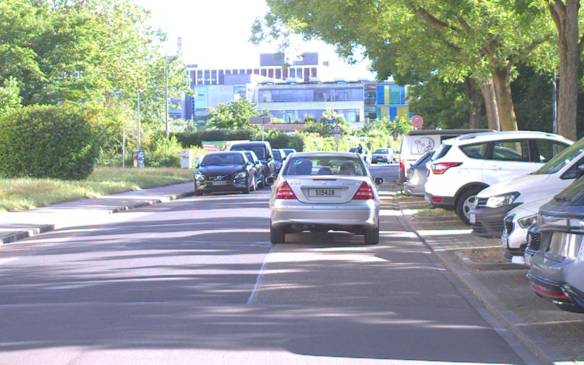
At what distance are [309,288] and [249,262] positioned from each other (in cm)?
439

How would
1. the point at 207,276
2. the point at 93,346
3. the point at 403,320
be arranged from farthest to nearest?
the point at 207,276 → the point at 403,320 → the point at 93,346

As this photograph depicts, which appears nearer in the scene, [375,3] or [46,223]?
[46,223]

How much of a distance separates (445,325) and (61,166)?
4307 centimetres

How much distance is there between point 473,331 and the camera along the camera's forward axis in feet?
49.4

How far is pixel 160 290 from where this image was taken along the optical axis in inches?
743

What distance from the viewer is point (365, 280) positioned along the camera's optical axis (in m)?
20.3

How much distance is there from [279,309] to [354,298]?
1560 mm

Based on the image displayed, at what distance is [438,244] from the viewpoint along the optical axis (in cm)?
2785

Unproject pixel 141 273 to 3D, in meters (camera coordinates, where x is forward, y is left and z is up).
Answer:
(21.54, 1.94, -1.17)

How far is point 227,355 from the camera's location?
12.9m

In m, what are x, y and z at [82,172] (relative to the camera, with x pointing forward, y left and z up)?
(57.92, 7.28, 0.34)

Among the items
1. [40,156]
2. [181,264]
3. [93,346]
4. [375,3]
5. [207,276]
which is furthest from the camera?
[40,156]

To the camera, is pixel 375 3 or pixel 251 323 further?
pixel 375 3

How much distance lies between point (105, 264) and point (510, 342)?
1029 centimetres

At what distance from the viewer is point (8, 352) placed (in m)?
13.2

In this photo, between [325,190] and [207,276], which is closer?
[207,276]

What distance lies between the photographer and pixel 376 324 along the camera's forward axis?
1556 cm

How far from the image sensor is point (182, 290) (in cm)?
1899

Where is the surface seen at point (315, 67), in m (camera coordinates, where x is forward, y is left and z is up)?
(56.36, -0.78, 3.85)

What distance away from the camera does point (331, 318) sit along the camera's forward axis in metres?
15.7

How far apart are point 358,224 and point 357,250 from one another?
63.1 inches

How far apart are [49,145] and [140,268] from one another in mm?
35915
